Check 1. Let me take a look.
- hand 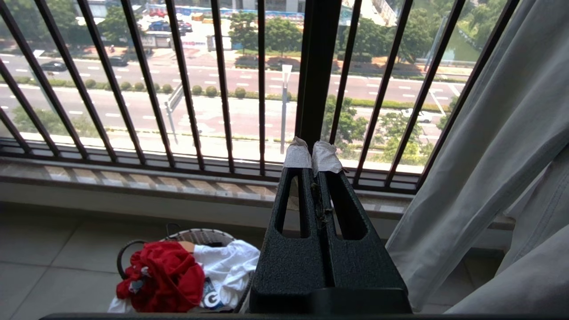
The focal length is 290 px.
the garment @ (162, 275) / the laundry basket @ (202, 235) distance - 9.4 in
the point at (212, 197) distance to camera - 46.2 in
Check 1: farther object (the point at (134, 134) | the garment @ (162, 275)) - The point at (134, 134)
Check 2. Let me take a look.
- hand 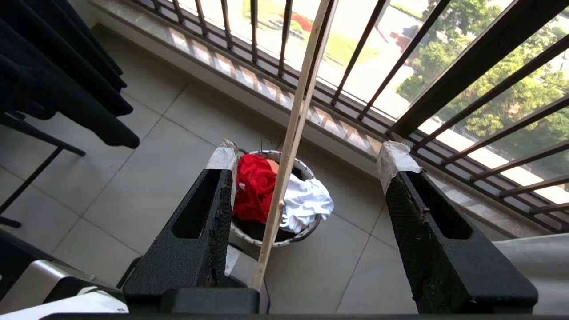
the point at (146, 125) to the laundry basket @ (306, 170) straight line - 35.3 in
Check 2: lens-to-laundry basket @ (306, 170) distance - 43.2 in
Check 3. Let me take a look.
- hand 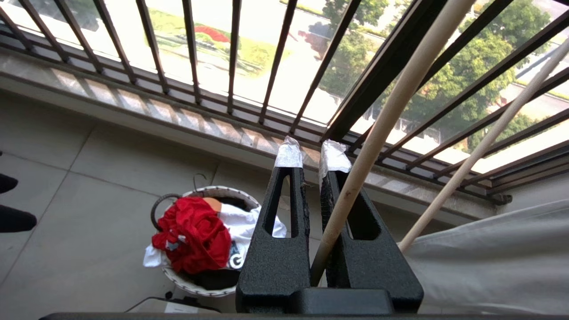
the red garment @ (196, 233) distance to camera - 32.5 in
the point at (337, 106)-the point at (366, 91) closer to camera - The point at (366, 91)
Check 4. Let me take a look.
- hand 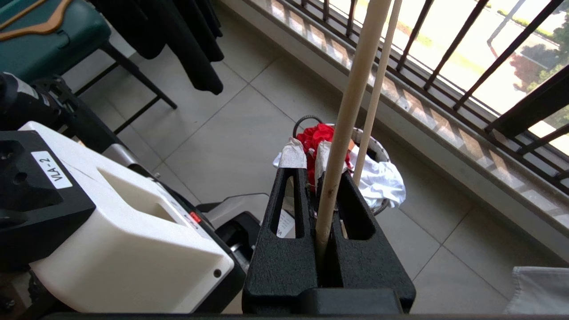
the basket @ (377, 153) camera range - 41.1 in
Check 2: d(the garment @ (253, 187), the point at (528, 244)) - 28.5 in
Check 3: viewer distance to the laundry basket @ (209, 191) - 39.6 in
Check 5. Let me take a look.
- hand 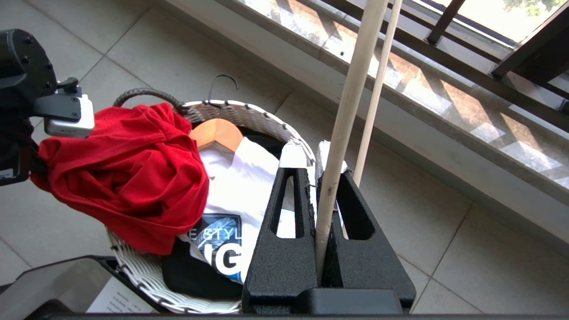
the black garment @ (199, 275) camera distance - 18.1 in
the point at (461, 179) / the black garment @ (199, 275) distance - 25.3 in
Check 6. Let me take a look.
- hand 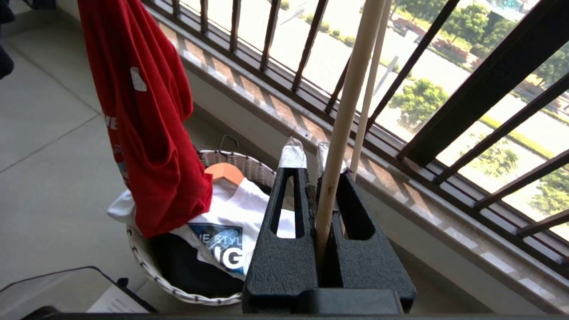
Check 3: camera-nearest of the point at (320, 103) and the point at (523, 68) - The point at (523, 68)
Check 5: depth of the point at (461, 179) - 28.3 in
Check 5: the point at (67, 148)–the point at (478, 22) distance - 27.9 in
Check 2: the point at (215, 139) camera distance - 57.7 in
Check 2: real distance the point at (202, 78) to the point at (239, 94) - 9.4 in
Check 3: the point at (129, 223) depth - 48.1 in
